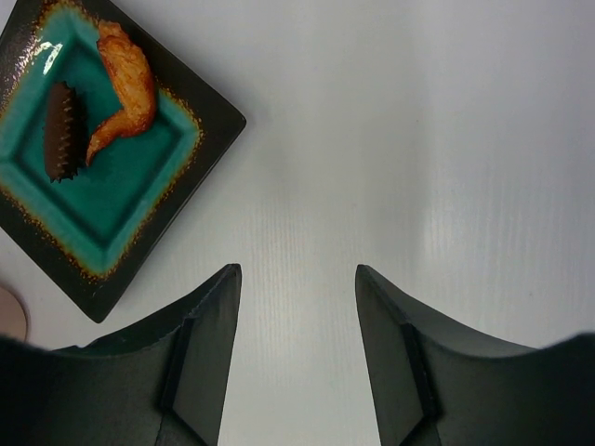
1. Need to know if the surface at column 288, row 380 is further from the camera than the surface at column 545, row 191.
Yes
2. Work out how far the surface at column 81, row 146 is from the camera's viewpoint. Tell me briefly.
That's 27.8cm.
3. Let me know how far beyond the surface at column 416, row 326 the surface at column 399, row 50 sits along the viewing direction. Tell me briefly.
15.2cm farther.
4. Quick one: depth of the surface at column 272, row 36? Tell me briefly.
The depth is 25.5cm.
